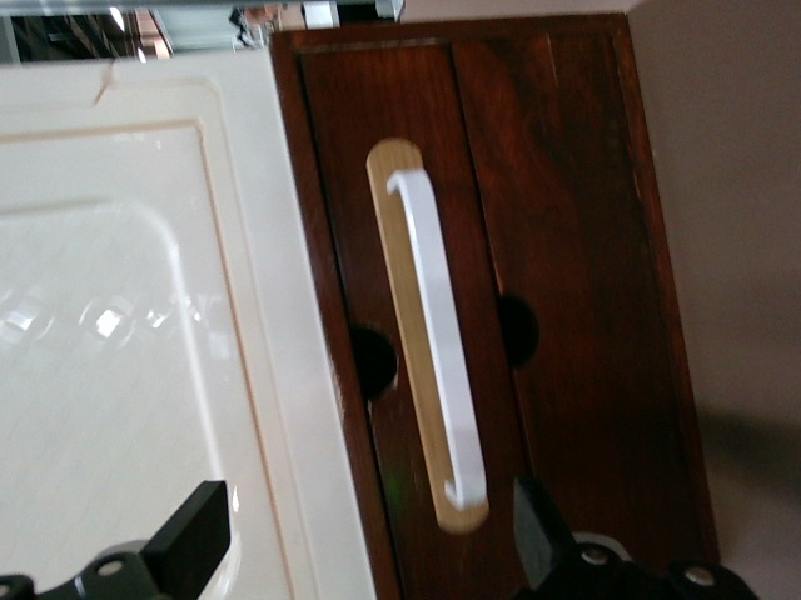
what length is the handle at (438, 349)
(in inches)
8.2 in
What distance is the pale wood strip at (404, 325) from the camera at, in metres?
0.244 m
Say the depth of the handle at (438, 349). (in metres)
0.219 m
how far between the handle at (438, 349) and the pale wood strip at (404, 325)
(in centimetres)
3.1 cm
